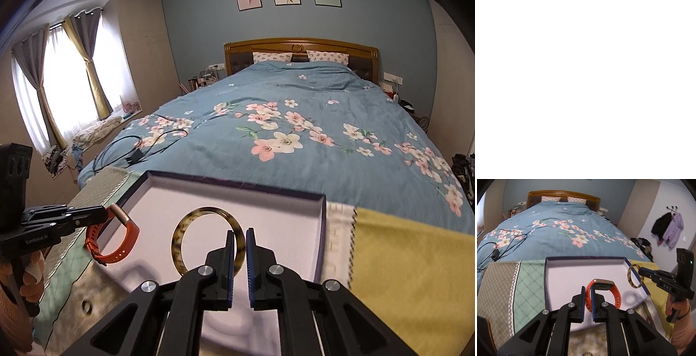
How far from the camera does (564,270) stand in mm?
235

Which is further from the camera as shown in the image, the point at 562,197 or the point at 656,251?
the point at 562,197

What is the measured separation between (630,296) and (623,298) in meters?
0.034

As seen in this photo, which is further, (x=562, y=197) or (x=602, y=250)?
(x=562, y=197)

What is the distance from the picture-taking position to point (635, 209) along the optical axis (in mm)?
1578

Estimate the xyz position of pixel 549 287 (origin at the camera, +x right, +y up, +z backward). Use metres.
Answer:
(-0.091, -0.052, -0.185)

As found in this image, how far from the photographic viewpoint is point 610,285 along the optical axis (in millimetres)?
131

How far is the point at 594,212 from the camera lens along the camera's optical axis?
1556 millimetres

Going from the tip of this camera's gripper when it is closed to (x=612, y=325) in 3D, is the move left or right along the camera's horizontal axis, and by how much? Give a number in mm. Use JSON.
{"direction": "right", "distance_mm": 19}

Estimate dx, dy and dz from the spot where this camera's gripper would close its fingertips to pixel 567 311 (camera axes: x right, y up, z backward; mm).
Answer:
(-18, -6, 64)

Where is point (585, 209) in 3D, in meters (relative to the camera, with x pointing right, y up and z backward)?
(-0.034, 1.155, -1.421)

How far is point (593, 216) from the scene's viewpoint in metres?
1.298

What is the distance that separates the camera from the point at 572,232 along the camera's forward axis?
1.701 feet

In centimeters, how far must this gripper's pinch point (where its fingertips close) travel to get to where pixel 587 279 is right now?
10.6

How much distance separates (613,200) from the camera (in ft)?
5.637

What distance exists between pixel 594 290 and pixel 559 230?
1.589 feet

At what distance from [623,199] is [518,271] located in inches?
109.81

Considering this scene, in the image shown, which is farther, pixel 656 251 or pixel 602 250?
pixel 656 251

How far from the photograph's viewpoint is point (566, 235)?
1.518ft

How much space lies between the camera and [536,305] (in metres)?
0.146

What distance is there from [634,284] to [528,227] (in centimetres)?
84.2

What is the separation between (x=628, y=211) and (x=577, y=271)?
8.367 ft

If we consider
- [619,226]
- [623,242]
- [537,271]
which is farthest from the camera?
[619,226]

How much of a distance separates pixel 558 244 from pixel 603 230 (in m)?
0.657

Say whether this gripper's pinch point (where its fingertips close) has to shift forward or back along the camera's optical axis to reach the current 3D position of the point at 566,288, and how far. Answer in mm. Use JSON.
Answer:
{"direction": "forward", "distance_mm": 67}

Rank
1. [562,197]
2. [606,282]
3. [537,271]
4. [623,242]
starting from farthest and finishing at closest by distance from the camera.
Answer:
[562,197]
[623,242]
[537,271]
[606,282]

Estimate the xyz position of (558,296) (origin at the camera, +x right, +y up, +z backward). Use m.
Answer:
(-0.067, -0.069, -0.178)
